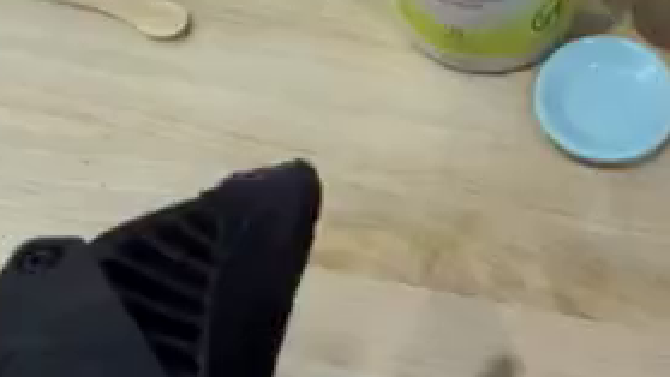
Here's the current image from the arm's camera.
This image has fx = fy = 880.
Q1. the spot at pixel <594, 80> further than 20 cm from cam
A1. yes

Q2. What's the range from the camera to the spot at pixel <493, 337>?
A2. about 43.3 cm

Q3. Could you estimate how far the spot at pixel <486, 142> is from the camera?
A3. about 47.6 cm

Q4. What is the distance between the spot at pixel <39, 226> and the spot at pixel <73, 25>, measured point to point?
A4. about 12.8 cm

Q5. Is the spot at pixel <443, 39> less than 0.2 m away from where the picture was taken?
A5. no

